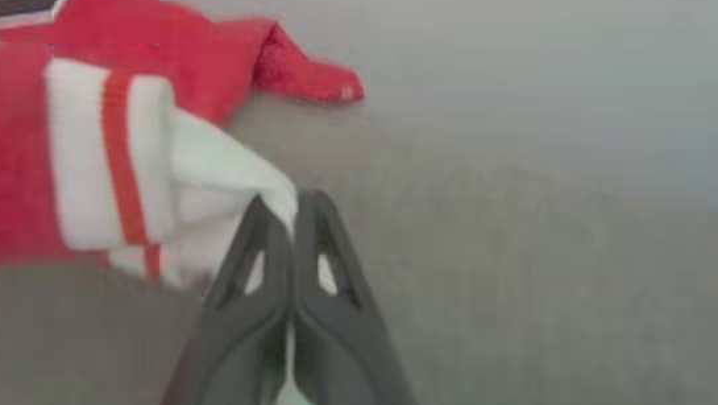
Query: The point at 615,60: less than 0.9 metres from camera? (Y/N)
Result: Y
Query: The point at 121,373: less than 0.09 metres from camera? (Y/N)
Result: N
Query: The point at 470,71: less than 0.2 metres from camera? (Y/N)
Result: N
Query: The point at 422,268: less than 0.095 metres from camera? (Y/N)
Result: N
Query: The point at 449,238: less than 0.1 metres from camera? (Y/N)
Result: N
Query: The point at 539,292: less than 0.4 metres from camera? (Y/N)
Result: Y
